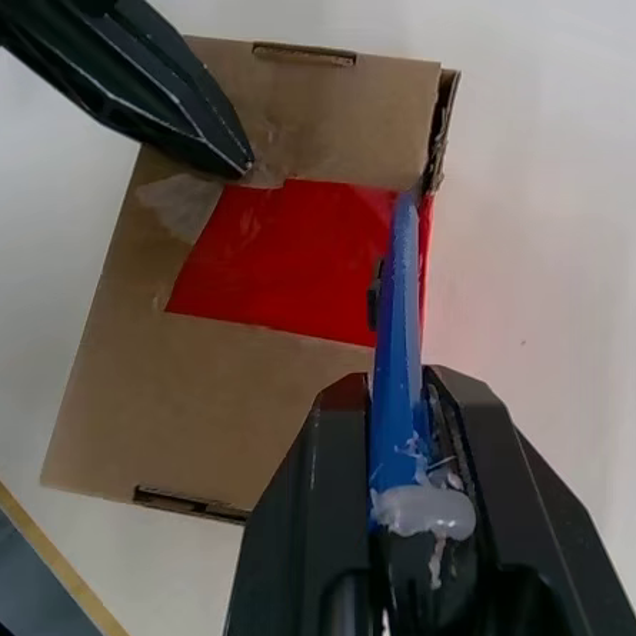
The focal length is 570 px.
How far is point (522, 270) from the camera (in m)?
0.218
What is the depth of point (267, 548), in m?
0.061
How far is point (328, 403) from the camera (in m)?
0.078
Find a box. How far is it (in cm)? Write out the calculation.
Position in the image: (229, 313)
Endpoints: (187, 511), (329, 50)
Size in pixels = √((329 - 187)² + (511 - 50)²) = 482 px
Actual size ≈ 13.9 cm
Depth = focal length · actual size / size in pixels = 570 · 13.9 / 482 = 16.4 cm
